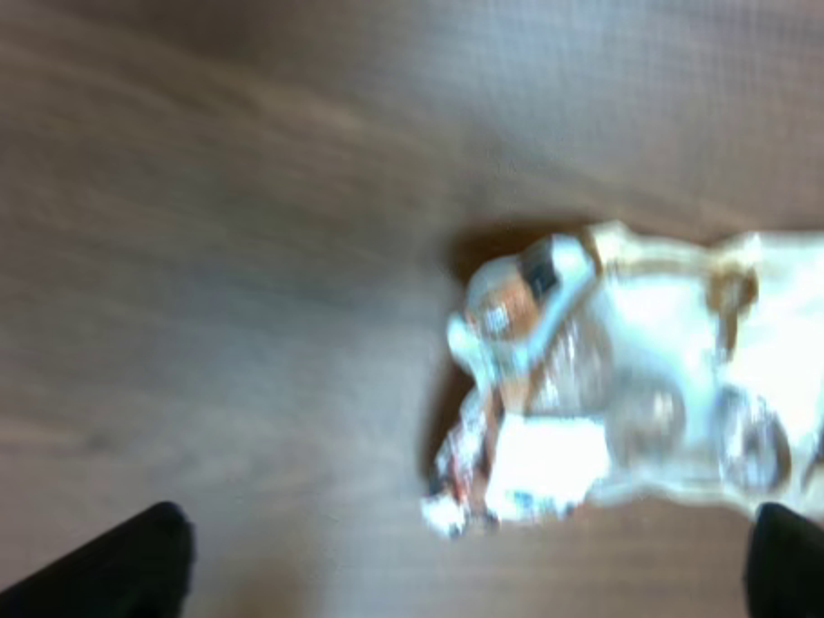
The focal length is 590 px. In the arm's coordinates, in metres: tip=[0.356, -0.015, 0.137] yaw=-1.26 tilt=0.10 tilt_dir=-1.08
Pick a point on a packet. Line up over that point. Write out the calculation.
Packet: pixel (685, 368)
Going straight down, the gripper lands at: (422, 255)
Error right in the image ≈ 0.105 m
Error up in the image ≈ -0.044 m
Image right, in the arm's axes = (cos(yaw), sin(yaw)) = (cos(-1.26), sin(-1.26)) = (0.306, -0.952)
Image up, in the arm's axes = (-sin(yaw), cos(yaw)) = (0.952, 0.306)
Move = error right × image right + error up × image up = 0.105 × (0.306, -0.952) + (-0.044) × (0.952, 0.306) = (-0.010, -0.113) m
New position = tip + move = (0.356, -0.015) + (-0.010, -0.113) = (0.346, -0.128) m
Distance to move = √((-0.010)² + (-0.113)²) = 0.113 m
Lined up already (within 0.02 m)? 0.113 ≥ 0.02, so no
